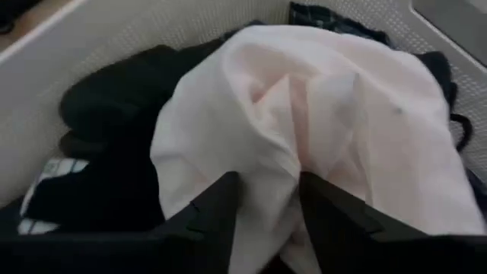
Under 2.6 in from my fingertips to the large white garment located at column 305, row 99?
yep
